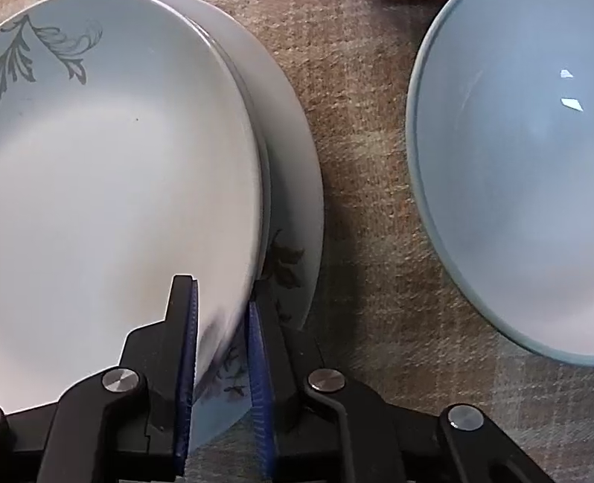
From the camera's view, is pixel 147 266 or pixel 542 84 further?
pixel 147 266

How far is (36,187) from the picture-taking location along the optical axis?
0.173m

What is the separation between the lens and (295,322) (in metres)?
0.142

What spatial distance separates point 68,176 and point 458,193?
0.479 feet

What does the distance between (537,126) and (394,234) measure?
6.4 centimetres

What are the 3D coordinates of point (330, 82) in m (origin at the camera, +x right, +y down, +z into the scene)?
(0.014, -0.061, 0.173)

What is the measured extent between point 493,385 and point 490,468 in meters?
0.093

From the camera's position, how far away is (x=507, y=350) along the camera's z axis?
0.499ft

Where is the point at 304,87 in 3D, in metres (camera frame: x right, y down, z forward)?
(0.004, -0.060, 0.174)

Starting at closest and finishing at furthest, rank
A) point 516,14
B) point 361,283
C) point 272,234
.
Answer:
point 516,14 → point 272,234 → point 361,283

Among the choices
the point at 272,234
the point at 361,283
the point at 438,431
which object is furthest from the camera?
the point at 361,283

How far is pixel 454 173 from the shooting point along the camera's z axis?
116mm

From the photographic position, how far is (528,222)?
142 millimetres

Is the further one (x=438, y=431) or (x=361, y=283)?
(x=361, y=283)

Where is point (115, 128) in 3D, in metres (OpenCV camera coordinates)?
(-0.070, -0.044, 0.166)

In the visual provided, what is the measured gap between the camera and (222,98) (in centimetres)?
13.2

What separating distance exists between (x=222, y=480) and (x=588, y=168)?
181 millimetres

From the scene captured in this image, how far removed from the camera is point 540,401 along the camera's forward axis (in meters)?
0.148

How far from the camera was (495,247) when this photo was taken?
0.387ft

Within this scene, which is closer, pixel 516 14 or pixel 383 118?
pixel 516 14

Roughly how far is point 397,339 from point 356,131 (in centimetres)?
7.8

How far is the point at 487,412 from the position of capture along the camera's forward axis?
15.2 cm

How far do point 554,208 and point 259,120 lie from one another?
0.106 m
